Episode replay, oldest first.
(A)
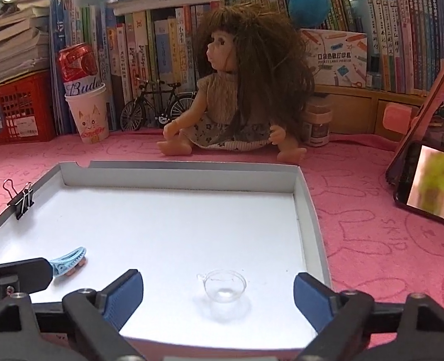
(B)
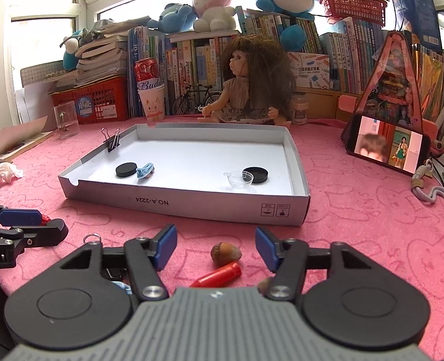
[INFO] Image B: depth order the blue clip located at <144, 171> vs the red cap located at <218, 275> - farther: the blue clip
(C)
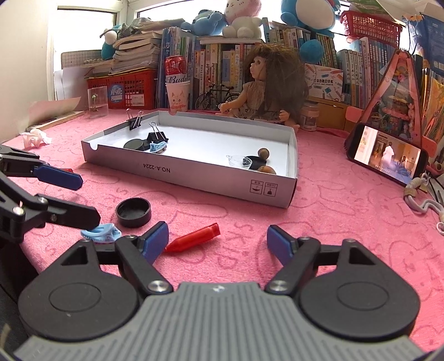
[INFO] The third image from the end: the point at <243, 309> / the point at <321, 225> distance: 13 cm
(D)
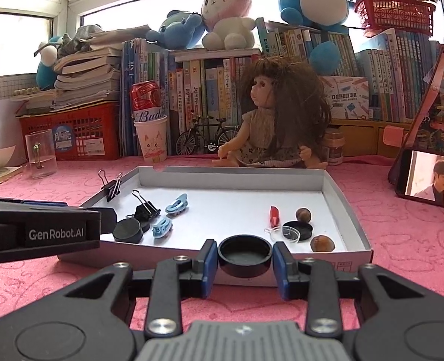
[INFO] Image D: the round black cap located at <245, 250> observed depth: 15 cm
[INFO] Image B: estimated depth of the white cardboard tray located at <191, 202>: 21 cm
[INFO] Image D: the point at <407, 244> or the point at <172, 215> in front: the point at <407, 244>
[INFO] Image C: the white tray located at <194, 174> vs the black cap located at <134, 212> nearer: the black cap
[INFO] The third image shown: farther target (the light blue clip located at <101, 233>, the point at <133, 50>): the point at <133, 50>
